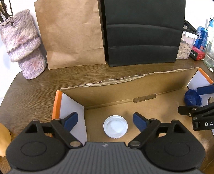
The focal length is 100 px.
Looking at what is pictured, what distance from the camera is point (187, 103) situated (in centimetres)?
18.1

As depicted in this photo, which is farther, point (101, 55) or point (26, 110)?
point (101, 55)

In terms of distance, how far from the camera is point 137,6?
0.608ft

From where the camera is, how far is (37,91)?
0.827 feet

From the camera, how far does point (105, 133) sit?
0.170m

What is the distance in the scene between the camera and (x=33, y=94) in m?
0.246

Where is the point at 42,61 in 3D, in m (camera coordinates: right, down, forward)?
(-0.231, -0.094, 0.308)

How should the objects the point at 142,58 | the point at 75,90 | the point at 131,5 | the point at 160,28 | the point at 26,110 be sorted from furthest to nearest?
the point at 142,58
the point at 160,28
the point at 26,110
the point at 131,5
the point at 75,90

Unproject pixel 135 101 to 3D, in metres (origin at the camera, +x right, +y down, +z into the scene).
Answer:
(0.060, 0.031, 0.209)

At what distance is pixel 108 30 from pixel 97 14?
0.187 ft

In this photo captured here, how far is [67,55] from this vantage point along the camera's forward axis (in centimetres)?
29.6

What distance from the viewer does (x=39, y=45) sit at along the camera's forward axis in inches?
10.65

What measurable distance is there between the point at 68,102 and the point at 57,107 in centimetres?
2.7

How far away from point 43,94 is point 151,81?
270mm

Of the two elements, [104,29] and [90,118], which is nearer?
[90,118]

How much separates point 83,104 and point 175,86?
219mm

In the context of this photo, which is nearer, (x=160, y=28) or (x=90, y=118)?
(x=90, y=118)

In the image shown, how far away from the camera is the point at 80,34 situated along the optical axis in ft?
0.839

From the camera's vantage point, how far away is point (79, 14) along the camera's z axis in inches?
8.60

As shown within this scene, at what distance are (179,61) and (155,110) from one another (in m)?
0.259

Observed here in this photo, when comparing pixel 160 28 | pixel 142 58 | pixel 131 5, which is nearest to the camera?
pixel 131 5

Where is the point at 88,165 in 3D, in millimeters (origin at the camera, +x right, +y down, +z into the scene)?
(-9, 40, 40)

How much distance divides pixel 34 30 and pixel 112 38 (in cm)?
25.0
